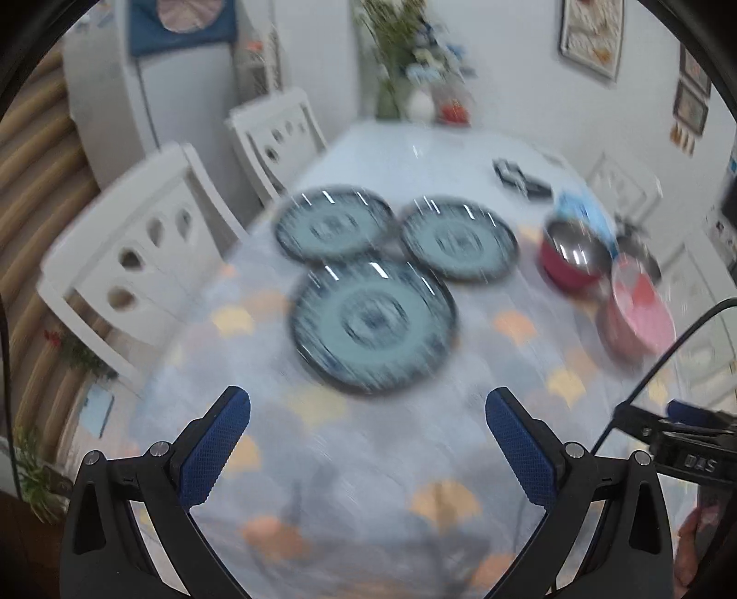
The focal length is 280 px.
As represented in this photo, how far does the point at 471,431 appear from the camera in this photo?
0.23 metres

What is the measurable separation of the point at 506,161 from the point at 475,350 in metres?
0.57

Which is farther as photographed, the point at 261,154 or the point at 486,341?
the point at 261,154

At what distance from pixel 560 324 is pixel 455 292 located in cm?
15.1

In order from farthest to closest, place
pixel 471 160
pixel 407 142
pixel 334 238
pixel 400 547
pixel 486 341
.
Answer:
1. pixel 407 142
2. pixel 471 160
3. pixel 334 238
4. pixel 486 341
5. pixel 400 547

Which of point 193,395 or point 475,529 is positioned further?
point 193,395

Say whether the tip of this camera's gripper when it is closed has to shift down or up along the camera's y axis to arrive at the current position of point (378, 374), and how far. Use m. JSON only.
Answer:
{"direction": "down", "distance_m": 0.030}

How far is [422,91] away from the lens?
72.6cm

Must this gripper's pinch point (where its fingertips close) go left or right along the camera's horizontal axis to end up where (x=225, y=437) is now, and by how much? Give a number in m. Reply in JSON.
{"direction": "left", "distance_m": 0.050}

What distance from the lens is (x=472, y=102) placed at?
0.78 m

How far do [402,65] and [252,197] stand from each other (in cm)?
92.7

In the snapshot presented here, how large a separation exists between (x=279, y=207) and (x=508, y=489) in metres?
0.51

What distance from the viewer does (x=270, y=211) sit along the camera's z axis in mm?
442

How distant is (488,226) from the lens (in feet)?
1.34

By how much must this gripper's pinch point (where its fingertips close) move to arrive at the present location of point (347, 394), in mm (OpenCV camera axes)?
(-17, 47, 128)

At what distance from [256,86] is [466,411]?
1.29 metres

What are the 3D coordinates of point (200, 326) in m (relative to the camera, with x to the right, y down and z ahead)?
(-0.199, 0.023, 0.300)

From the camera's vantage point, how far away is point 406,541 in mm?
173

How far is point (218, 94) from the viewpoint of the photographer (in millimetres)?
770

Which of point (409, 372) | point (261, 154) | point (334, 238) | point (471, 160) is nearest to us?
point (409, 372)

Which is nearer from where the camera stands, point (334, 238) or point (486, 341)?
point (486, 341)

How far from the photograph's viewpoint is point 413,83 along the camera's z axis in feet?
2.31

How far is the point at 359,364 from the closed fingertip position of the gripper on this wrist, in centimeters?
14.7

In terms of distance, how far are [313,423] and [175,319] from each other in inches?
13.13

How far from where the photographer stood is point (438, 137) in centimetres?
73.6

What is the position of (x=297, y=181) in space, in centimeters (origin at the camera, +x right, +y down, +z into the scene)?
(-14.2, -26.4, 54.2)

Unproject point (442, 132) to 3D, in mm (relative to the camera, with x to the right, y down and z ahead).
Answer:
(250, -565, 768)
